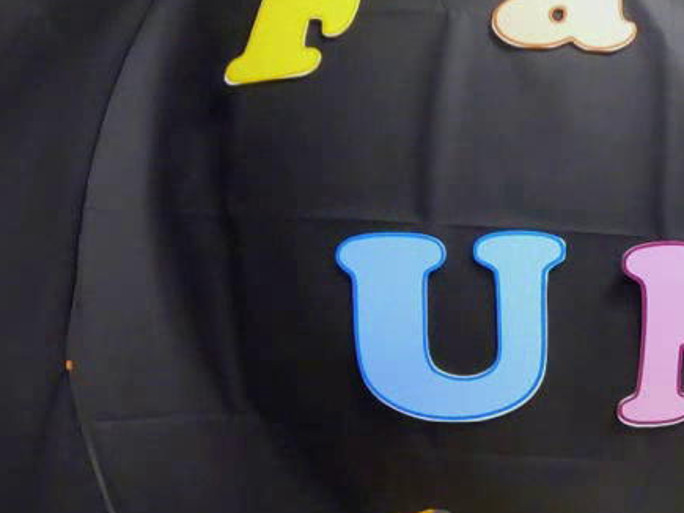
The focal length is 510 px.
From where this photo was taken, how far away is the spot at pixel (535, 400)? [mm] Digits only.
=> 716
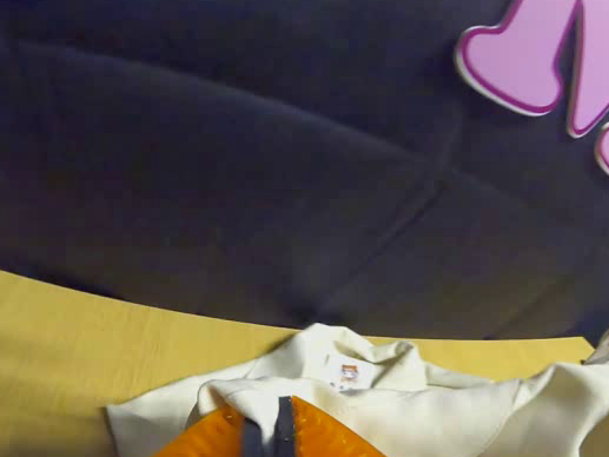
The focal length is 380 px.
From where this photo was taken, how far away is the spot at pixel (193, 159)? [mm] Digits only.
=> 291
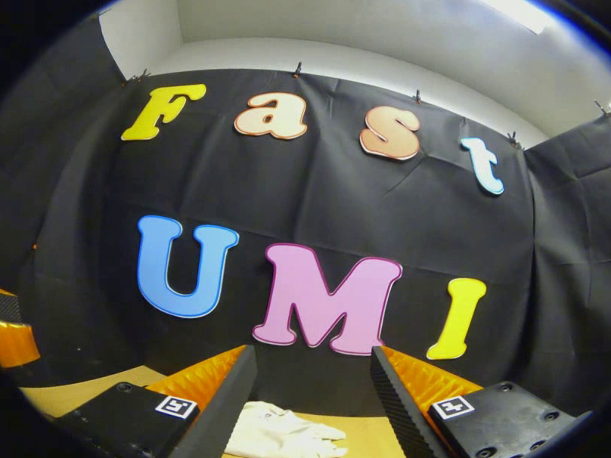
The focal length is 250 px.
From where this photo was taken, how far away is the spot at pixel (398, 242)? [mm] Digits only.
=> 630
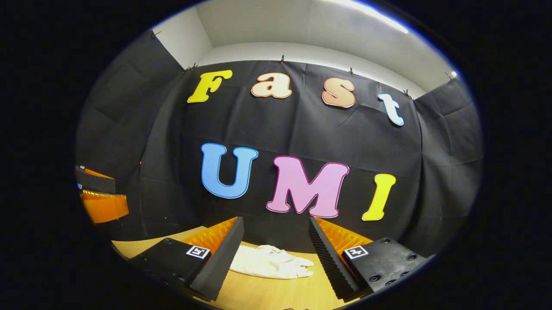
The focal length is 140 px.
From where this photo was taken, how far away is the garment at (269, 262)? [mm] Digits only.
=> 491
